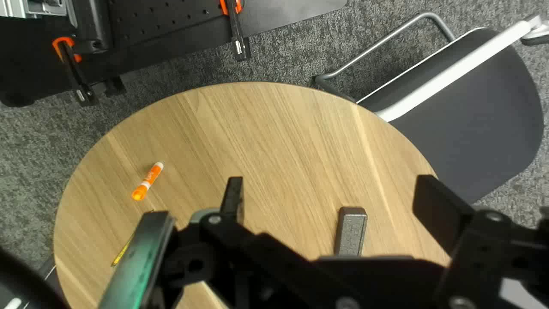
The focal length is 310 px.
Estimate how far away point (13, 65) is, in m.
0.557
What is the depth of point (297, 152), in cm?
61.9
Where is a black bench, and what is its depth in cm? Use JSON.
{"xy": [167, 17], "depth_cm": 53.4}
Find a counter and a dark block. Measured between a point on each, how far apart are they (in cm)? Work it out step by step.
Counter: at (275, 150), depth: about 61.6 cm
Dark block: at (351, 234), depth: about 66.3 cm
Gap across the image: about 23.7 cm
Depth gap = 66.3 - 61.6 = 4.7 cm
Straight-line distance = sqrt(gap across the image^2 + depth gap^2) = sqrt(23.7^2 + 4.7^2) = 24.2 cm
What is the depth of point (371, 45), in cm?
125.1
